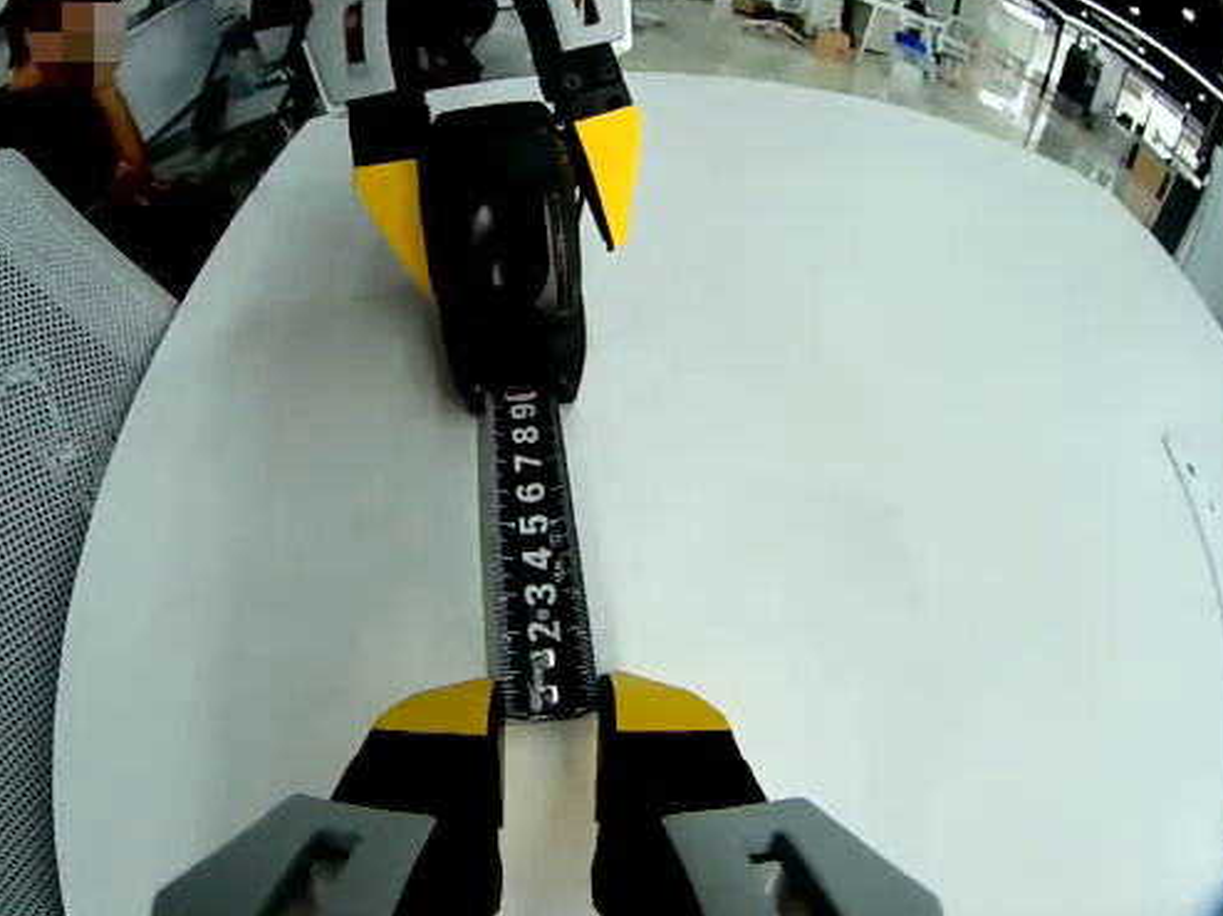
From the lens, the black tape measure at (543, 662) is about 11.7 centimetres away.
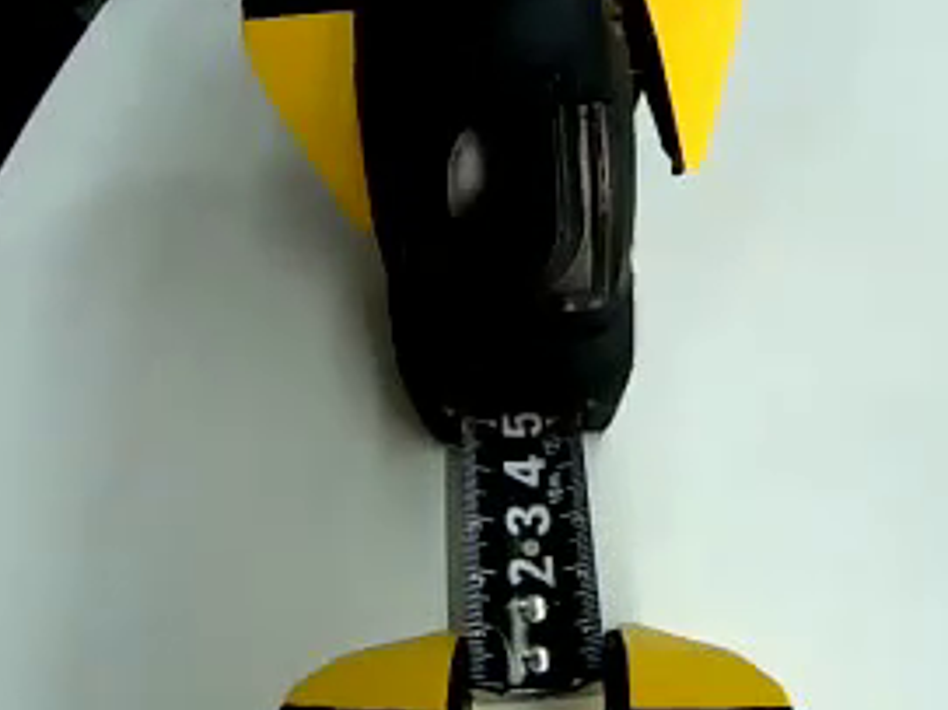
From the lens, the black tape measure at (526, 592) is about 12.0 centimetres away.
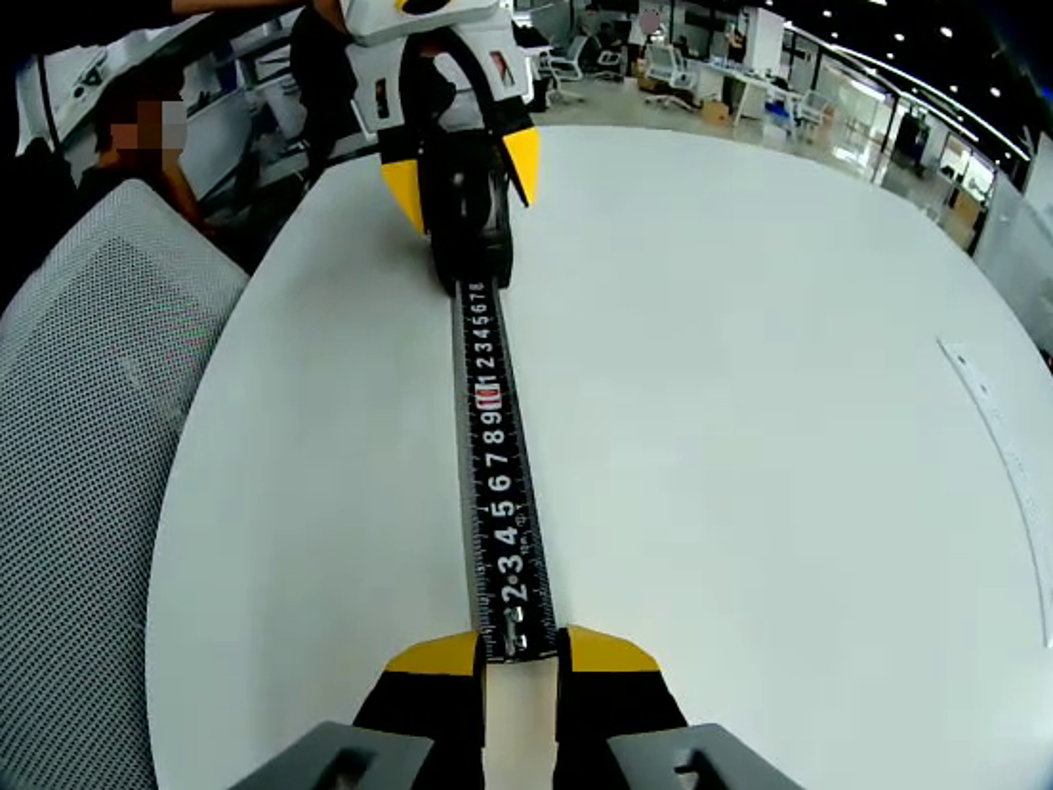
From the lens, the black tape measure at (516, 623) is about 11.5 centimetres away.
